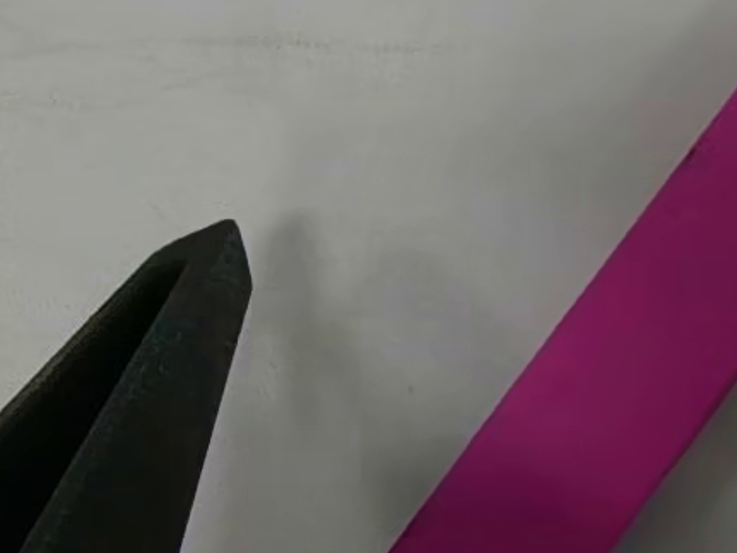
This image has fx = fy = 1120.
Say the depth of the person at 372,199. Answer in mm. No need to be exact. not in view
In terms of distance from the camera, does the spot at 149,358 exceed the spot at 272,422? Reply YES or NO. NO
Is it the spot at 279,370 or the spot at 142,524 that's farther from the camera? spot at 279,370
